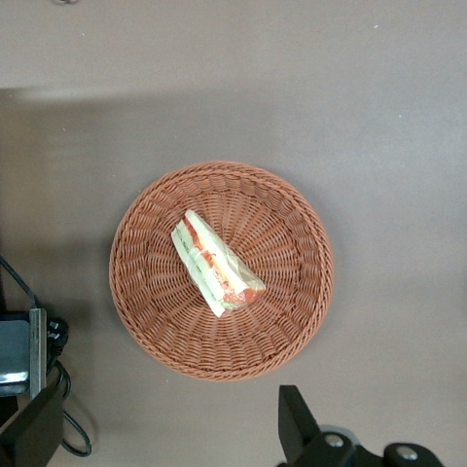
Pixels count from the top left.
What's the minimum gripper opening that fits around the basket? Answer: 292 millimeters
Does the basket or the sandwich sit farther from the camera? Answer: The basket
Could you work out the distance between the basket at [300, 321] and the sandwich at [215, 264]? Answer: 156 millimeters
